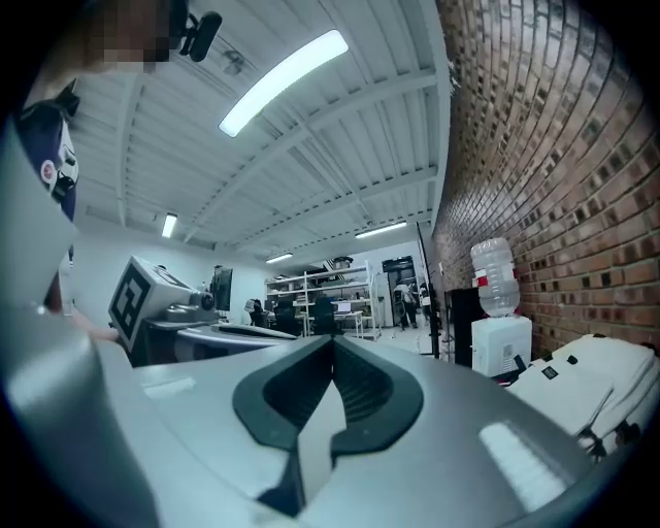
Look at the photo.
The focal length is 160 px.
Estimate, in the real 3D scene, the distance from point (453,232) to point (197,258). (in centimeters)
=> around 545 cm
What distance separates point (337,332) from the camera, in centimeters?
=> around 303 cm
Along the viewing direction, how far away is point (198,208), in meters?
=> around 2.35 m
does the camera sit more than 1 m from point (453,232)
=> yep
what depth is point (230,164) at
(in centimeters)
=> around 167 cm
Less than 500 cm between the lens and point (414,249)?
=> yep
